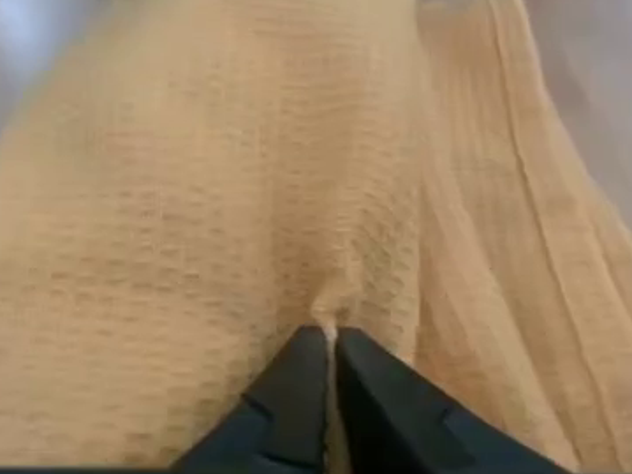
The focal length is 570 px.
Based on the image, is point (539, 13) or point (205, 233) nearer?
point (205, 233)

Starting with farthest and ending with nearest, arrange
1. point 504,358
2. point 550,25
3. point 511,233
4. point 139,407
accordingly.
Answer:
point 550,25, point 511,233, point 504,358, point 139,407

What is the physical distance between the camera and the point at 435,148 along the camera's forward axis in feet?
0.533

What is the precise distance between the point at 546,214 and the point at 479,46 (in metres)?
0.072

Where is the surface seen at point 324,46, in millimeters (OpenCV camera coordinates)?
(2, -47, 144)

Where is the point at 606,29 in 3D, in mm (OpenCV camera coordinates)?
(123, -88, 251)

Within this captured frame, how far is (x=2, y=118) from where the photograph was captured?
180 mm

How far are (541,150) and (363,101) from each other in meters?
0.065

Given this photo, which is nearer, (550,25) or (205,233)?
(205,233)

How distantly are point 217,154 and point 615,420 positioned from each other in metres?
0.099

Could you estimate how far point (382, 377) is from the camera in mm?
83

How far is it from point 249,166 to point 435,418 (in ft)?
0.240

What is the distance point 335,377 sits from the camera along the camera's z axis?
0.305 feet

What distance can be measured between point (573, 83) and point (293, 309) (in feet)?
0.522

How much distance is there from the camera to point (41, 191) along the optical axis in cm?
11.6

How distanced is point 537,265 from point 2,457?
0.123m

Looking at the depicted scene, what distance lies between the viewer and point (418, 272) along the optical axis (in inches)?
5.01

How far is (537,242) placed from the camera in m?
0.150

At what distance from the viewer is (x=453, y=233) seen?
14.0 centimetres

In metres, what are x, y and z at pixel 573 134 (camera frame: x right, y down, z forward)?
(0.085, -0.034, 0.195)

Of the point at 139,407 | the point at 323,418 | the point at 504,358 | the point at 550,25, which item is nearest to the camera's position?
the point at 323,418

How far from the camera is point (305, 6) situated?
0.148 m
